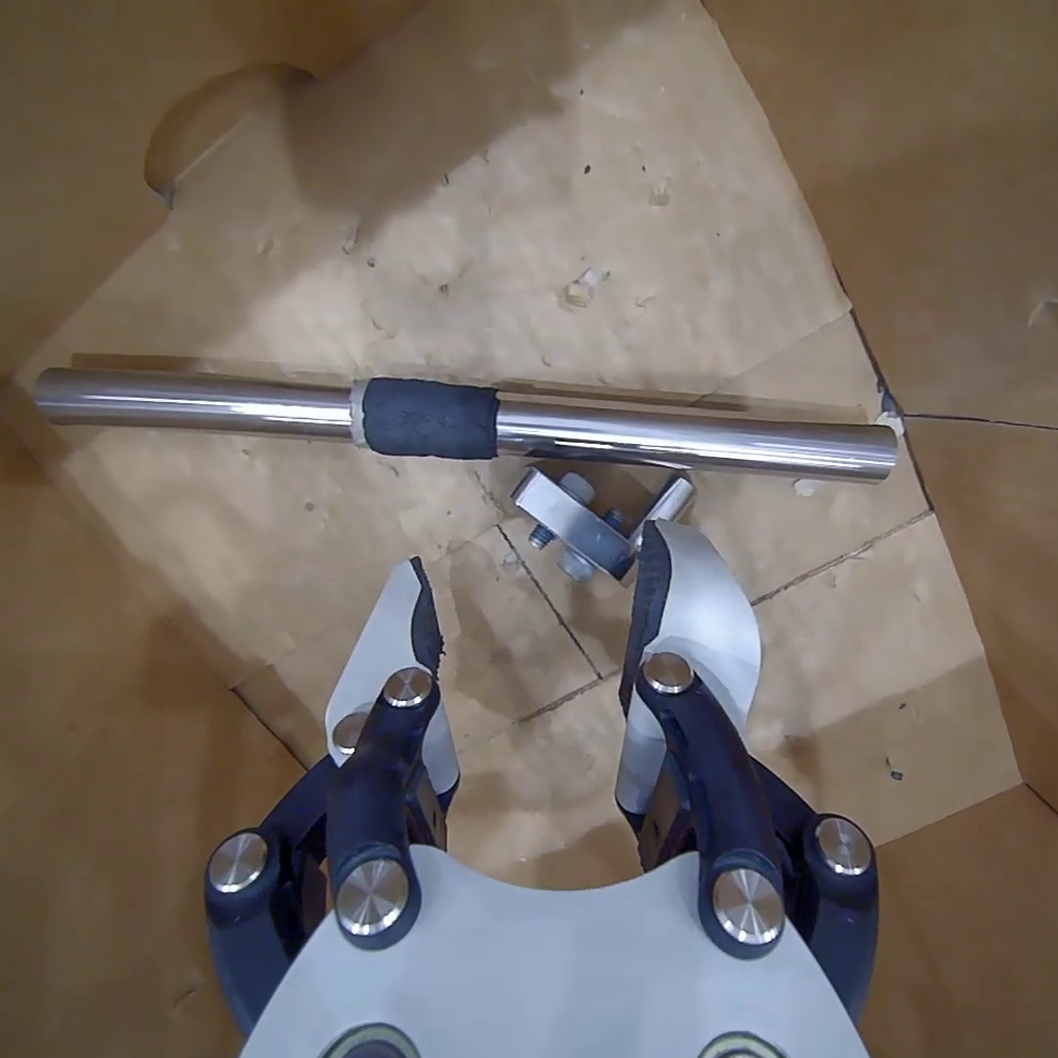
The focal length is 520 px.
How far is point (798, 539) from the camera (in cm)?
15.6
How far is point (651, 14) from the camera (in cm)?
11.4
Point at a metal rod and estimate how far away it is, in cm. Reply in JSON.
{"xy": [539, 426], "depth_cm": 13.6}
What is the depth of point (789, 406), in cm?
14.4
